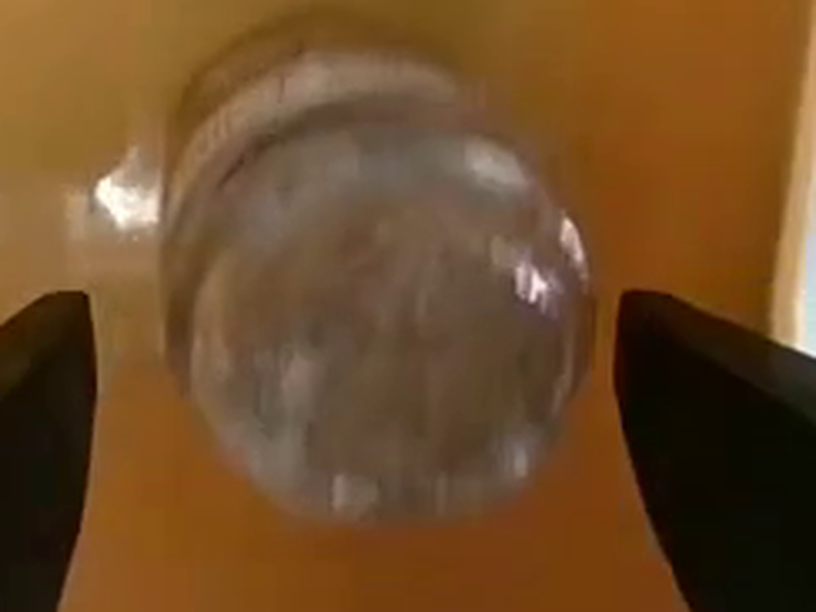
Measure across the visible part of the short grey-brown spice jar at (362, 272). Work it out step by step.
True span ≈ 3.9 cm
Edge pixels: (162, 272), (586, 272)
Apparent span = 586 - 162 = 424 px
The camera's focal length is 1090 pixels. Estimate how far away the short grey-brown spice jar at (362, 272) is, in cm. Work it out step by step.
Depth = focal length · true span / apparent span = 1090 · 3.9 / 424 = 10.0 cm
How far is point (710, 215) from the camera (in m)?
0.110
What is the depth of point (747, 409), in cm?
8.1
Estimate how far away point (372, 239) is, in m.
0.092
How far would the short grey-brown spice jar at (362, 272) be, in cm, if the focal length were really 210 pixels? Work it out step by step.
Depth = focal length · true span / apparent span = 210 · 3.9 / 424 = 1.9 cm
